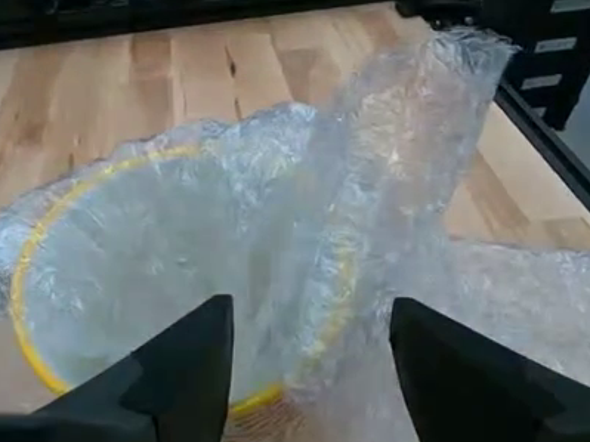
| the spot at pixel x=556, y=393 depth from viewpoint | 6.4 centimeters |
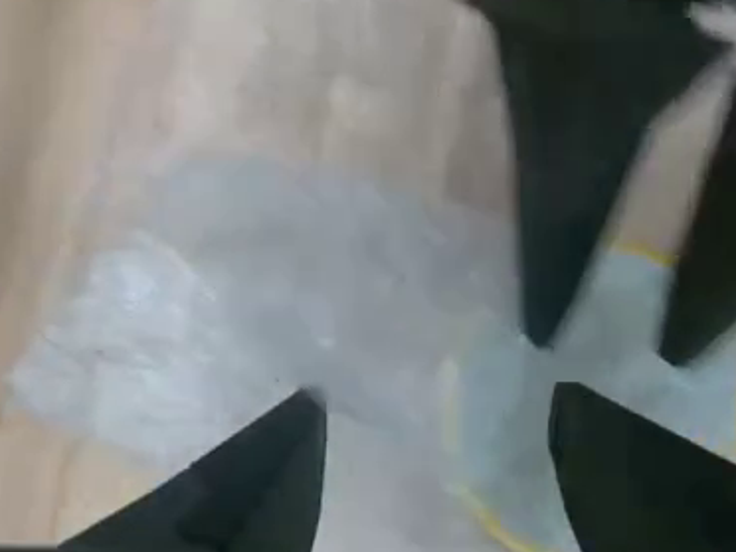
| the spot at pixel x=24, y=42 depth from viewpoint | 26.0 centimeters |
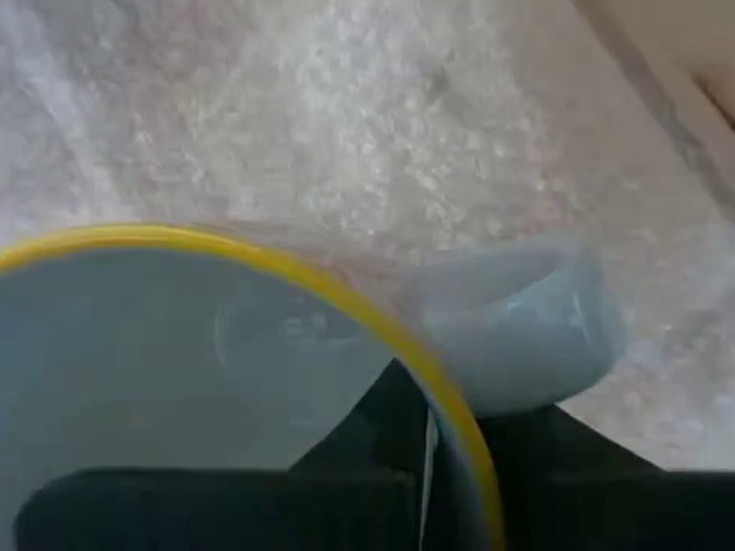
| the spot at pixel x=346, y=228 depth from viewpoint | 18.4 centimeters |
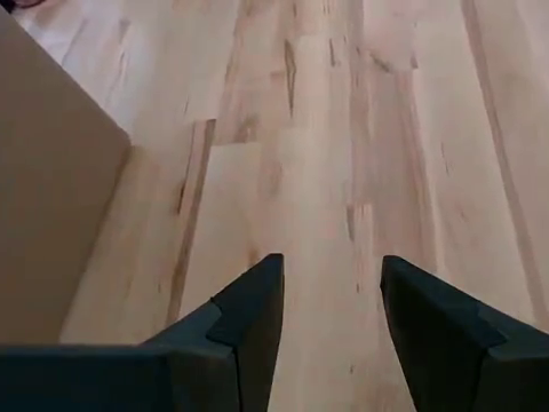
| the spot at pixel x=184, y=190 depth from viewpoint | 30.1 centimeters |
